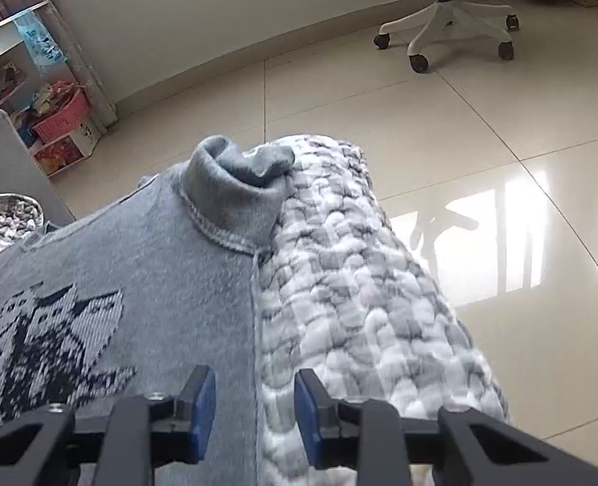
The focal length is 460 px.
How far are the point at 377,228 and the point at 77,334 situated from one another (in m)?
0.22

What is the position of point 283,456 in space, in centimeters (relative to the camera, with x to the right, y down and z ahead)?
(-0.5, 9.5, 19.1)

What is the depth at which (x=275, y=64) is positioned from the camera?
192.4 cm

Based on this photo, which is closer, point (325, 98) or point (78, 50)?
point (325, 98)

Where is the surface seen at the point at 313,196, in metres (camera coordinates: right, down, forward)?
(0.011, -0.035, 0.344)

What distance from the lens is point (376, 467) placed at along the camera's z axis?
0.225ft

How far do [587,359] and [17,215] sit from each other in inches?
36.96

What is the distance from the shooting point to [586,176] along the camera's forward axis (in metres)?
0.82

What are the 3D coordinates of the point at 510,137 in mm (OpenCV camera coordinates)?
(506, -252, 1000)

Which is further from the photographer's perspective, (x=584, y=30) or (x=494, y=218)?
(x=584, y=30)

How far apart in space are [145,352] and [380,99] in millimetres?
1255

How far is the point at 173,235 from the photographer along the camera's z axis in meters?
0.34

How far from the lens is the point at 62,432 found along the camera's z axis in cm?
7.5

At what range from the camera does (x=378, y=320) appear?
24.0 centimetres

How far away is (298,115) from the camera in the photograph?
144.8 centimetres

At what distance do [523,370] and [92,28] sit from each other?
2157 mm

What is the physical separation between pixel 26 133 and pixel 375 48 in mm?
1518

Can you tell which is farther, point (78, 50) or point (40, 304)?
point (78, 50)

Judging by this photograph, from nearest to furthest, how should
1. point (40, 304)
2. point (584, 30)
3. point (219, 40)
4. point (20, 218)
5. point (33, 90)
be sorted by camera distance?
point (40, 304) < point (20, 218) < point (584, 30) < point (33, 90) < point (219, 40)

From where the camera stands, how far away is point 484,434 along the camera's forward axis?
0.08m

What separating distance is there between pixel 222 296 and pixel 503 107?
110.3cm

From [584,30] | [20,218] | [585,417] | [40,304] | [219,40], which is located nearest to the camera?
[40,304]

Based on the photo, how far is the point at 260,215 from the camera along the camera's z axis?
1.007ft
